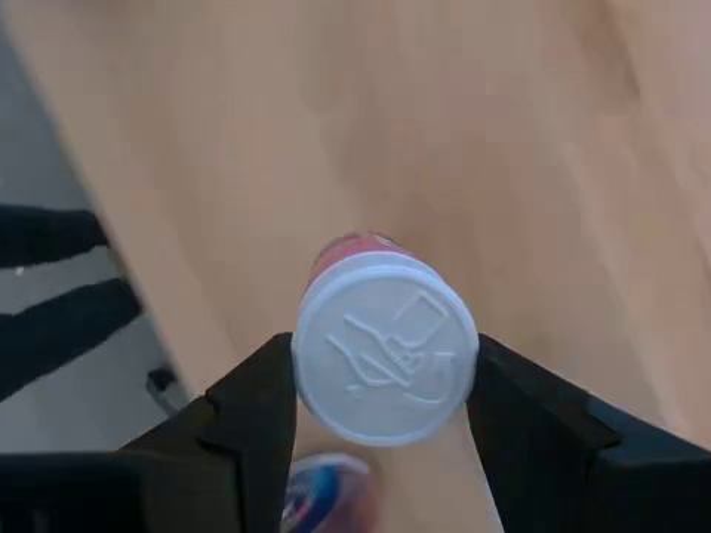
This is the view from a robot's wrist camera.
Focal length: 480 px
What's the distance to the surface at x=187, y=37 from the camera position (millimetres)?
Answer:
roughly 201 mm
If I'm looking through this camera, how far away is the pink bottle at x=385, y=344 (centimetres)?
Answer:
roughly 9.7 cm
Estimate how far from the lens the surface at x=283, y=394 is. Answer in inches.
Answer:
roughly 3.3 in
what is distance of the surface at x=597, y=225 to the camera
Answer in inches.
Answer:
roughly 12.6 in
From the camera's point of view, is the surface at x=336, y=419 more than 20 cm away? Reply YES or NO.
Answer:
NO
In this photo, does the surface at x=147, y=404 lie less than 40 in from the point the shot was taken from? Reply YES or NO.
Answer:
NO
